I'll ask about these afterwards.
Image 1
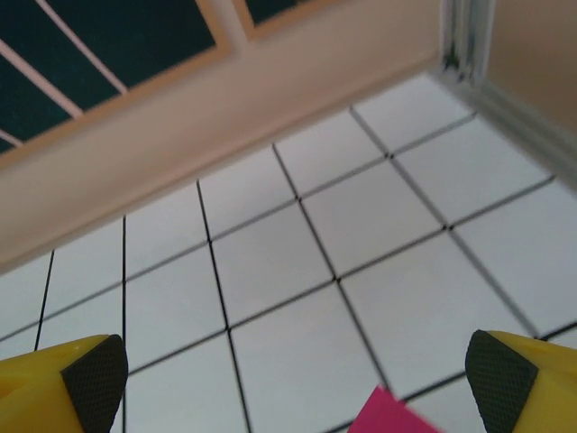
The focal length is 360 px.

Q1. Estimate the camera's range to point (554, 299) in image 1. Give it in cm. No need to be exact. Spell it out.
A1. Twenty-four centimetres

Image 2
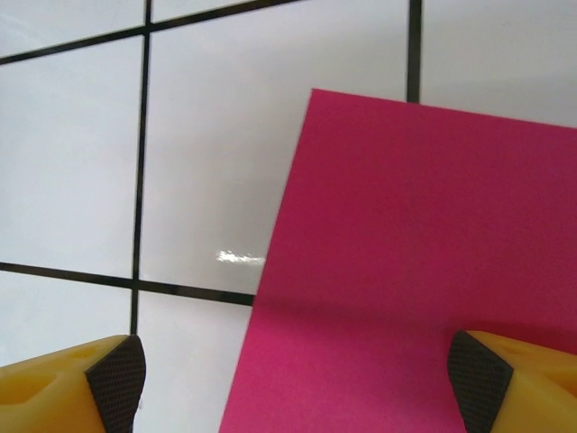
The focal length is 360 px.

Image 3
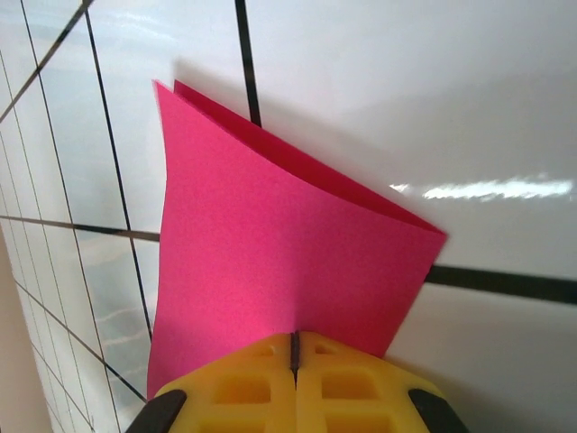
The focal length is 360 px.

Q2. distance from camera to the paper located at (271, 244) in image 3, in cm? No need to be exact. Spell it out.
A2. Ten centimetres

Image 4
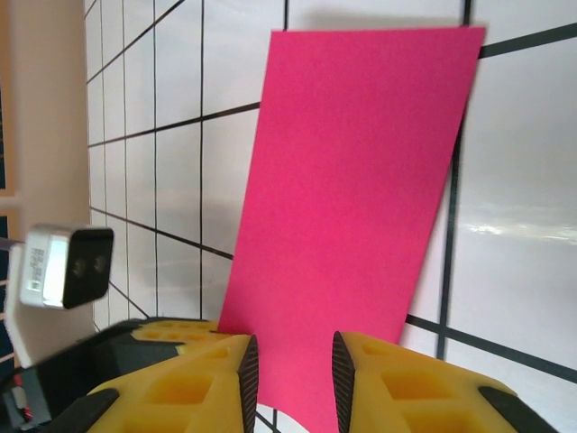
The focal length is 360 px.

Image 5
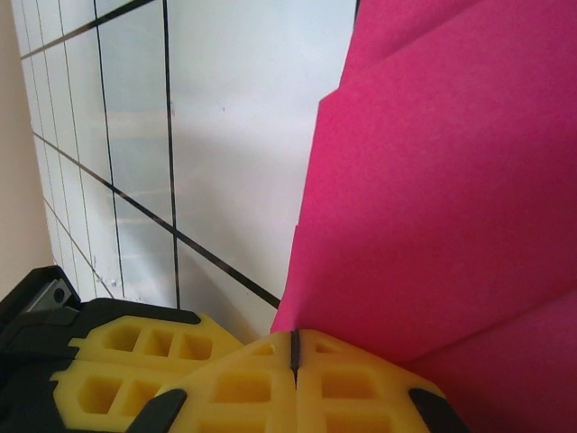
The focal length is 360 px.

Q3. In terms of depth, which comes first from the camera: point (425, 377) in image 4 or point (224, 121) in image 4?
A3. Point (425, 377) in image 4

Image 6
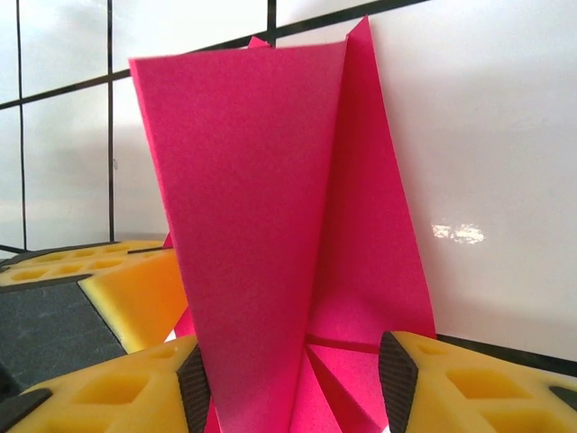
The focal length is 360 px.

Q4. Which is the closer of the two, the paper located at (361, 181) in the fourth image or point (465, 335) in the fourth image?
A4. Point (465, 335) in the fourth image

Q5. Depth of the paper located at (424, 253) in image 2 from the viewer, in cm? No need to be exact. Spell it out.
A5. Ten centimetres

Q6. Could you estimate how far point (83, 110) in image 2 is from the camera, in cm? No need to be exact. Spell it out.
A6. Fifteen centimetres

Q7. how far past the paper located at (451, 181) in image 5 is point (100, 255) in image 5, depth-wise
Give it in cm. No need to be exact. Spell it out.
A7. Twenty-five centimetres

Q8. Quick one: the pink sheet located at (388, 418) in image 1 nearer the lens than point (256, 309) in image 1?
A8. Yes

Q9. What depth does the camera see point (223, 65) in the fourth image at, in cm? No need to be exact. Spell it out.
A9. Twenty-five centimetres

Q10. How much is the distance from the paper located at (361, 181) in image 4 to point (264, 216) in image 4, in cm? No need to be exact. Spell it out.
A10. Seven centimetres

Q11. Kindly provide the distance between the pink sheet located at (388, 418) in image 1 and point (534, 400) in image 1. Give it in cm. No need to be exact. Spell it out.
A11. Eighteen centimetres

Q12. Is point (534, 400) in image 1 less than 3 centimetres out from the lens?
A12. No

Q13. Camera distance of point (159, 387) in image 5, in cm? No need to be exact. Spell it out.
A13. Ten centimetres

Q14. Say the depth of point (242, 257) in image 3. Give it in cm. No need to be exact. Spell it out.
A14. Eleven centimetres

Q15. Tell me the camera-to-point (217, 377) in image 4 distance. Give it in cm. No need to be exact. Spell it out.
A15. Seven centimetres

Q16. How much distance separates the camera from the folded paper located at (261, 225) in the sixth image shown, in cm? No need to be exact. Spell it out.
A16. Eight centimetres

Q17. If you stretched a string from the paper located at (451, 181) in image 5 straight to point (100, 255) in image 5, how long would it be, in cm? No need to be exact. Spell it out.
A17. Thirty-one centimetres

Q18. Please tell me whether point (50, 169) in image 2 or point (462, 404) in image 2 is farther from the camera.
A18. Point (50, 169) in image 2

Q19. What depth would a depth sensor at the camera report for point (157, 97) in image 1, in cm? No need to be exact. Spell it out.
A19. Thirty-eight centimetres

